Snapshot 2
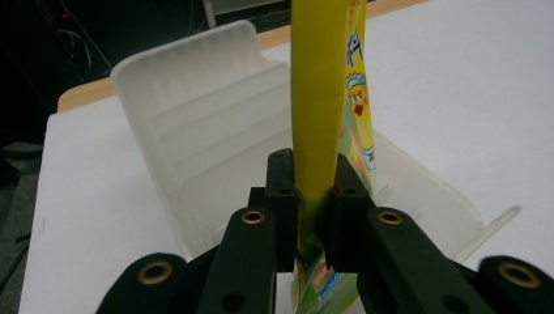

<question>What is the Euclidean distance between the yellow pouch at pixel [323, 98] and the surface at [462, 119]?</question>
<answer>Somewhere around 26.4 centimeters.</answer>
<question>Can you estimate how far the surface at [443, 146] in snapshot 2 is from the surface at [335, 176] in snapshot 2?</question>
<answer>approx 21.1 centimeters</answer>
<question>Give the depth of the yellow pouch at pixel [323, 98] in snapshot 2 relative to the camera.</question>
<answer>It's 7.2 centimeters away.</answer>
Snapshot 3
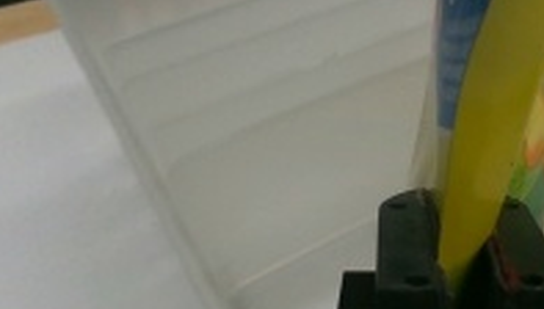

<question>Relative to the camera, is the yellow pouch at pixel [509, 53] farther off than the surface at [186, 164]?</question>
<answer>No</answer>
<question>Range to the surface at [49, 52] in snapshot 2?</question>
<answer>122.4 centimeters from the camera.</answer>
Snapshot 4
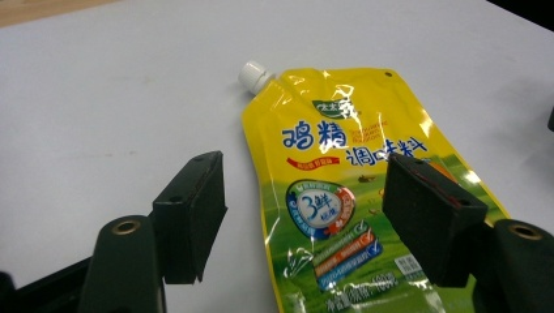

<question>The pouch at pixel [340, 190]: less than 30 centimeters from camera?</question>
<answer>Yes</answer>
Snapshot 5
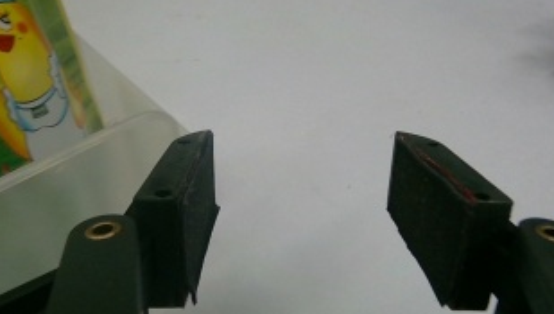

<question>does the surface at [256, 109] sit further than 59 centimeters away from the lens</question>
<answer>No</answer>
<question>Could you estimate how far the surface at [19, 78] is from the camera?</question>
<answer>Roughly 13.6 centimeters from the viewpoint.</answer>
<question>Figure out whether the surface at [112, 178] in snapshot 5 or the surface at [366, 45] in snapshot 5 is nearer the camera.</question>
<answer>The surface at [112, 178] in snapshot 5, it seems.</answer>
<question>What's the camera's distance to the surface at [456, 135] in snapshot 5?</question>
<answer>The depth is 25.3 centimeters.</answer>
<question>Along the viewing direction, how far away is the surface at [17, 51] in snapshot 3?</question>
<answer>That's 36.4 centimeters.</answer>
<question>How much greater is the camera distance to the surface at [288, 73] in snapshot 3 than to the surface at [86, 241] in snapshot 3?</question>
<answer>Roughly 4.3 centimeters.</answer>
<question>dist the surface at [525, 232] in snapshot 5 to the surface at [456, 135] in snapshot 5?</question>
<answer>20.1 centimeters</answer>
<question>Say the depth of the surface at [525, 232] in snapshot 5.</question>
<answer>Its depth is about 6.7 centimeters.</answer>
